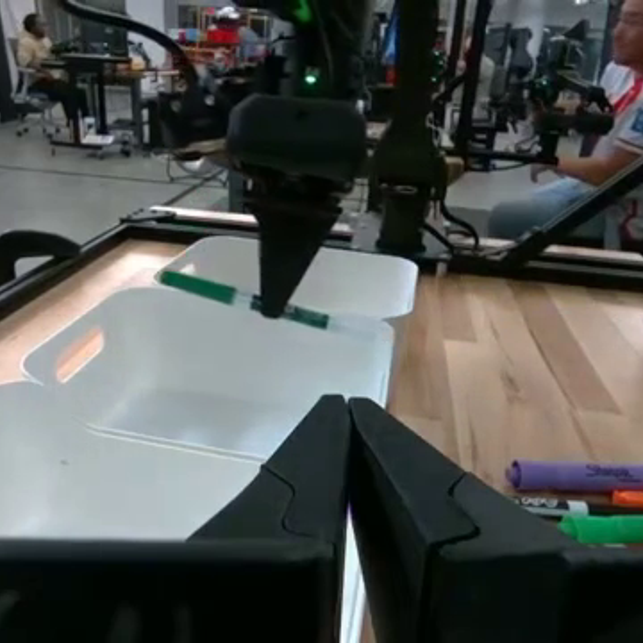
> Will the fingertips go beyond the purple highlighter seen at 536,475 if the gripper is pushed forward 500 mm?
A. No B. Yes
B.
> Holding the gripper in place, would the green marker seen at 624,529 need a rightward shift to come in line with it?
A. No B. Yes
A.
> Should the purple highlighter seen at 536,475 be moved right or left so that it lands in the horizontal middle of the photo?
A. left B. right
A.
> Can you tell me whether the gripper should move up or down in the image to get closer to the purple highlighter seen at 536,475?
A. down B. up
A.
